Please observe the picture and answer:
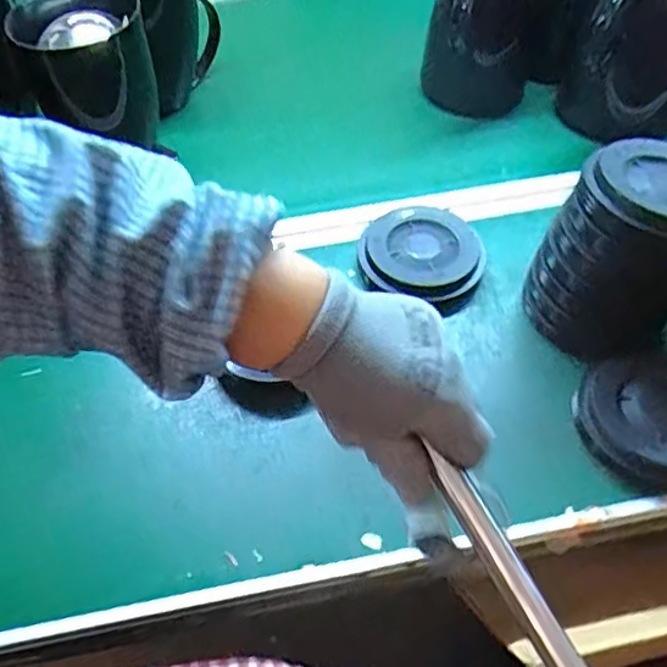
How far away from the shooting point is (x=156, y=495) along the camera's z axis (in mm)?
554

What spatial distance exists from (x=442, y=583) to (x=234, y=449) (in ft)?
0.801

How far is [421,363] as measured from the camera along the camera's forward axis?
1.119ft

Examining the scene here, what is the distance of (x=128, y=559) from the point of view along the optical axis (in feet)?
1.707

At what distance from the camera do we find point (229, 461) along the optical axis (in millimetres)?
564

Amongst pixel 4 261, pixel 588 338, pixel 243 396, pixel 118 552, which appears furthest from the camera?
pixel 588 338

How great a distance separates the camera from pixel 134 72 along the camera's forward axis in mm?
760

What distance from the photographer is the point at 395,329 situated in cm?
34.7

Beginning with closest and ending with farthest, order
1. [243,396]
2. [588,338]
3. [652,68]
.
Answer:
[243,396] < [588,338] < [652,68]

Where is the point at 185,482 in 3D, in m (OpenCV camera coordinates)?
(-0.123, 0.124, 0.558)

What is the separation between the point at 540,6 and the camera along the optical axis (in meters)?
0.826

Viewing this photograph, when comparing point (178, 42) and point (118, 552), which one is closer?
point (118, 552)

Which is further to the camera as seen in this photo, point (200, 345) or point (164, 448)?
point (164, 448)

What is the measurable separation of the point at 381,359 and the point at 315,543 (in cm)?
24.7

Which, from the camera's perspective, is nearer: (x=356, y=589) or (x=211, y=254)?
(x=211, y=254)

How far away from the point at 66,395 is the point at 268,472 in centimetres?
19.6

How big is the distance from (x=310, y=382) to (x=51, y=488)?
33.9 cm

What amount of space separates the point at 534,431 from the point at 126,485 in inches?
14.34

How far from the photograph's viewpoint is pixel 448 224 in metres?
0.693

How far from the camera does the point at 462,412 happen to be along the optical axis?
0.351 meters

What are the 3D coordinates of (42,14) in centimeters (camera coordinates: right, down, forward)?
(-30.5, -33.4, 68.6)

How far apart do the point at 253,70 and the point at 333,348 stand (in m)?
0.782

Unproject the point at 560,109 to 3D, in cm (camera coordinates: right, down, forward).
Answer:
(28.1, -28.0, 87.2)
